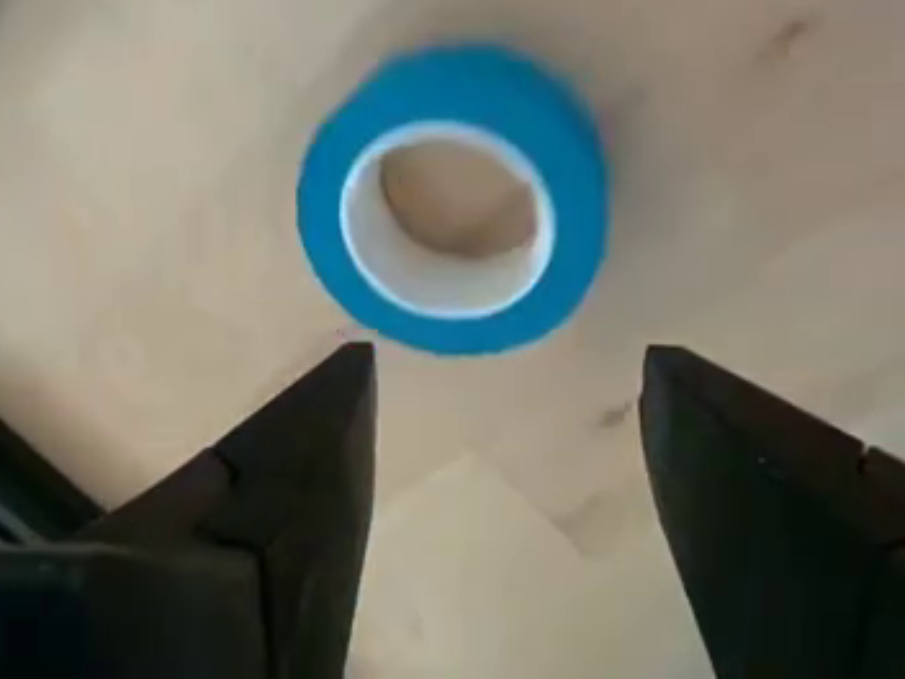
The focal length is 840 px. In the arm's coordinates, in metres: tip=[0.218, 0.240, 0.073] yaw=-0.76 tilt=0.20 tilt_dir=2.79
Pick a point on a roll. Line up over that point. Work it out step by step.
Roll: pixel (453, 196)
Going straight down, the gripper lands at: (531, 209)
Gap right in the image ~ -0.019 m
Gap up in the image ~ -0.009 m
Image right, in the arm's axes = (cos(yaw), sin(yaw)) = (cos(-0.76), sin(-0.76)) = (0.725, -0.689)
Image up, in the arm's axes = (-sin(yaw), cos(yaw)) = (0.689, 0.725)
Move = gap right * image right + gap up * image up = -0.019 * (0.725, -0.689) + (-0.009) * (0.689, 0.725) = (-0.020, 0.007) m
Target = tip + move = (0.218, 0.240) + (-0.020, 0.007) = (0.198, 0.247) m
Length of the move = sqrt((-0.020)**2 + 0.007**2) = 0.021 m
Already lined up (within 0.02 m)? 0.021 >= 0.02, so no
